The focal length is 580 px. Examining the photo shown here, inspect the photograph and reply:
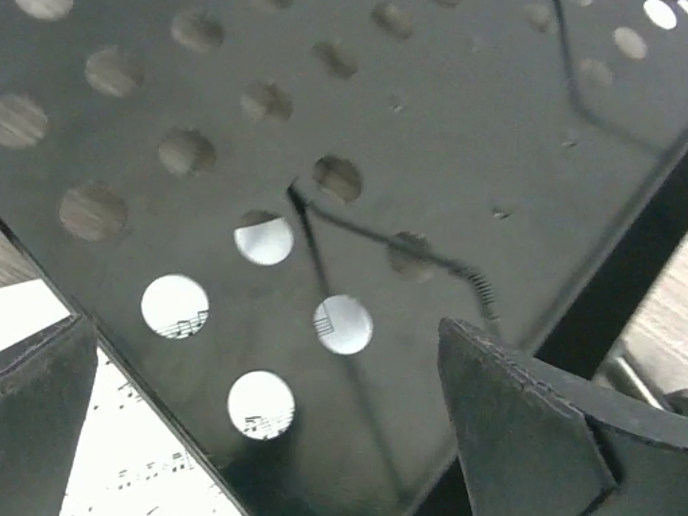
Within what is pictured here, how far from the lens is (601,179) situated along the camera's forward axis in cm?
29.2

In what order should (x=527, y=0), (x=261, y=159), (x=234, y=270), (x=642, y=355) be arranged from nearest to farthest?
(x=234, y=270)
(x=261, y=159)
(x=527, y=0)
(x=642, y=355)

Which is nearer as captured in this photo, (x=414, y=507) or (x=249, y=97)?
(x=414, y=507)

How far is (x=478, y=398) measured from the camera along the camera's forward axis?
0.412 ft

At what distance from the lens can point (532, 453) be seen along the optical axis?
0.100m

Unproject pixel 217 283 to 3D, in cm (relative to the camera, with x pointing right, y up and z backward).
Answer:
(-4.5, -0.9, -20.4)

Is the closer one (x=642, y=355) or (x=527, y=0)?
(x=527, y=0)

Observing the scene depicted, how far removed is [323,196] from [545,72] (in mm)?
150

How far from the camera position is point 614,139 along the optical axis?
307mm

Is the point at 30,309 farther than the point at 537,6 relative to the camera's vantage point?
No

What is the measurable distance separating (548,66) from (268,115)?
0.512 ft

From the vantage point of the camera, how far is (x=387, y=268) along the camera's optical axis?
22.7 cm

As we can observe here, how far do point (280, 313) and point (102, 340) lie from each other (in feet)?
0.201

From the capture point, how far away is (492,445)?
0.387 feet

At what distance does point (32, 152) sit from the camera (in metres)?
0.201

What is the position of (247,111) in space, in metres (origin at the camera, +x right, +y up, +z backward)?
(-0.040, 0.060, -0.235)

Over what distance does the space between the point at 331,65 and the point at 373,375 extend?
0.450 feet

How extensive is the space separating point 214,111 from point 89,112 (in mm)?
49

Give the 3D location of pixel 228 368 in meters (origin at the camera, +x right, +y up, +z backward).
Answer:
(-0.039, -0.037, -0.192)

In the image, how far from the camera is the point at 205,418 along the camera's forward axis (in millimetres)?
184

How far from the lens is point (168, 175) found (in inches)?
8.44

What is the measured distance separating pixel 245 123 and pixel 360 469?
0.138 metres

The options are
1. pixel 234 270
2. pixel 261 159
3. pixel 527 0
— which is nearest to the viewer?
pixel 234 270
